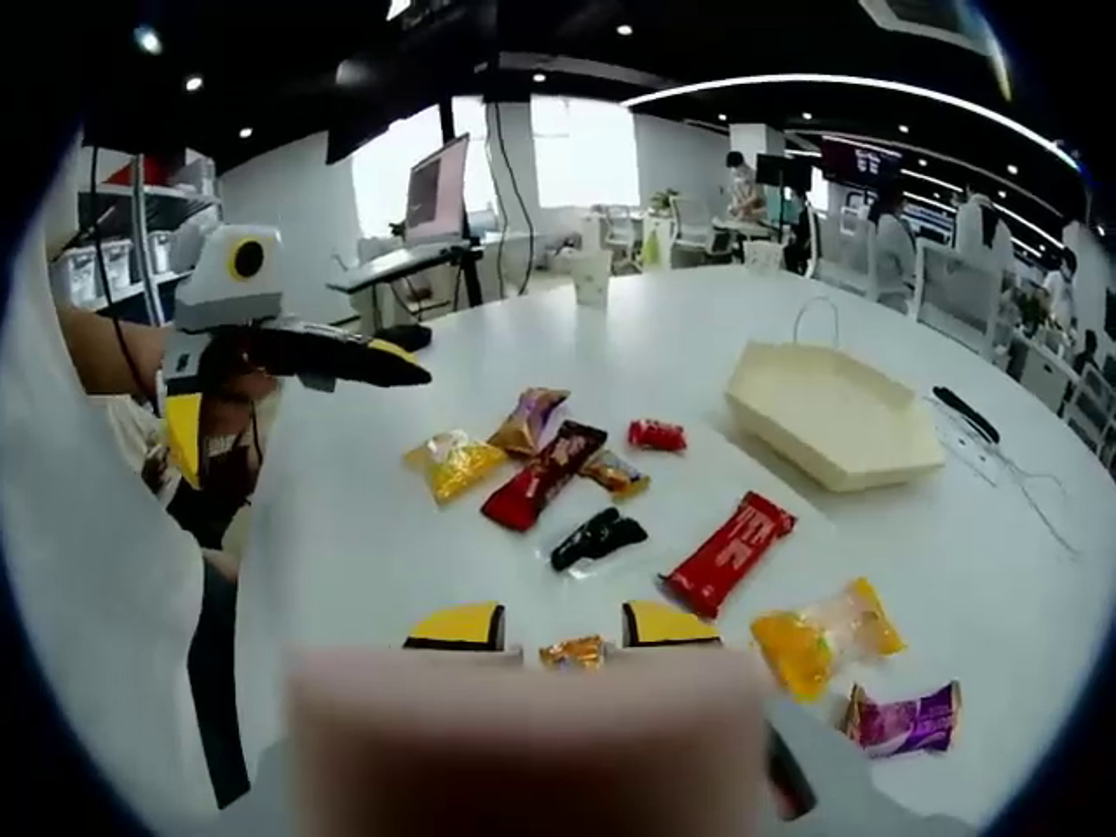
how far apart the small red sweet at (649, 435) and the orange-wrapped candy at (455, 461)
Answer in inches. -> Around 5.1 in.
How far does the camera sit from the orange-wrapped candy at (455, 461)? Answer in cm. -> Depth: 23.3 cm.
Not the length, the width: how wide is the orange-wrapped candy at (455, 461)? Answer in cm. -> Around 4.3 cm, I'd say.
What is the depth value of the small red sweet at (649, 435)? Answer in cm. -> 24.9 cm.
